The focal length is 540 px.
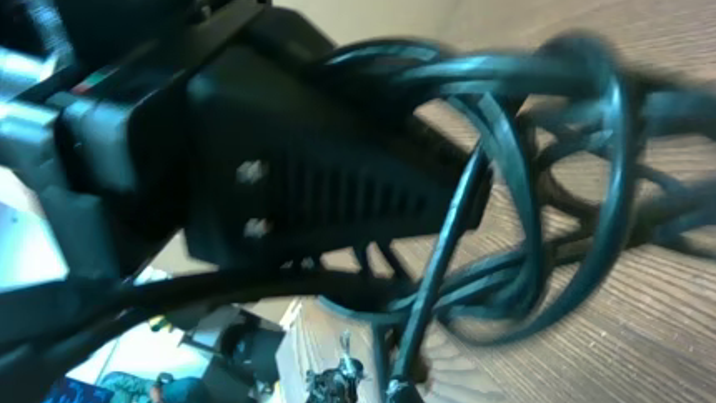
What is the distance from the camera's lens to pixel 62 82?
12.2cm

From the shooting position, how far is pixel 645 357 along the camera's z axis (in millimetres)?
316

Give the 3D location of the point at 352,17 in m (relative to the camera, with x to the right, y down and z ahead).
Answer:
(-0.010, -0.341, 1.005)

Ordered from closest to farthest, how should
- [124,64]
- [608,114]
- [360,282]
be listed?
[608,114] → [124,64] → [360,282]

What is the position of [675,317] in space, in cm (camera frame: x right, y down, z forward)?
(18.8, 6.9, 31.0)

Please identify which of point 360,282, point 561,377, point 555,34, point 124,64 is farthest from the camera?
point 555,34

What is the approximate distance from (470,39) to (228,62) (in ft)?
2.615

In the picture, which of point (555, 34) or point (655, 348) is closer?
point (655, 348)

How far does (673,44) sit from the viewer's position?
422 millimetres

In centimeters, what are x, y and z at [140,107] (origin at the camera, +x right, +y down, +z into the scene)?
(-4.5, -1.9, 11.4)

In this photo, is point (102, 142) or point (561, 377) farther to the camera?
point (561, 377)

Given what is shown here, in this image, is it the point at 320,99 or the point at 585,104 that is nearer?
the point at 585,104

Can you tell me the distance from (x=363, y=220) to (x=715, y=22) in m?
0.385

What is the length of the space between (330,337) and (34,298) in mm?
693

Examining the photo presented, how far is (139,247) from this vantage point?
140mm

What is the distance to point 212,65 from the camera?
0.426 feet

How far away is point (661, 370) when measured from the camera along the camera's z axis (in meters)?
0.302

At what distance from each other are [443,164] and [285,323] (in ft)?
3.015

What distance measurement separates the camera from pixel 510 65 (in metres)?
0.115

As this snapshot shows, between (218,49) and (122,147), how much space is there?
39mm

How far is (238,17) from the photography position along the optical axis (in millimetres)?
151

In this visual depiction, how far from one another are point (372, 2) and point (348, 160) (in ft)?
3.100

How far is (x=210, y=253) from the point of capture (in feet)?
0.523
